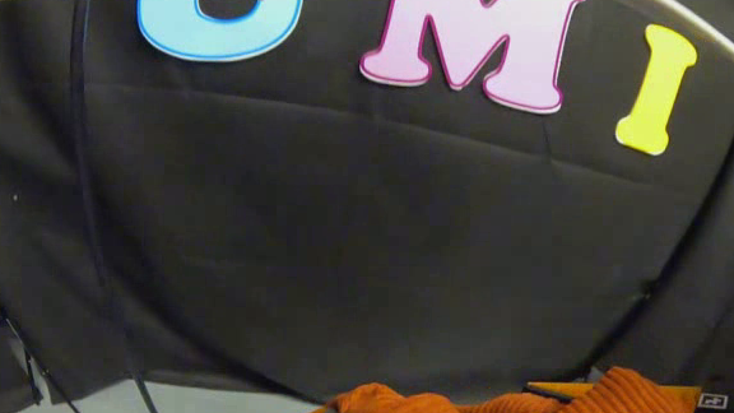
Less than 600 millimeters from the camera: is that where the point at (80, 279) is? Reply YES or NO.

NO

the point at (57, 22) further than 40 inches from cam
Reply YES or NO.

NO

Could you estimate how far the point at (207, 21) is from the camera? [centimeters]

Around 54.9 centimeters

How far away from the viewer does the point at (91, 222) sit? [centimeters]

Around 45.7 centimeters

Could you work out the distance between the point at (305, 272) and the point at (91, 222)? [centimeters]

Around 43.1 centimeters

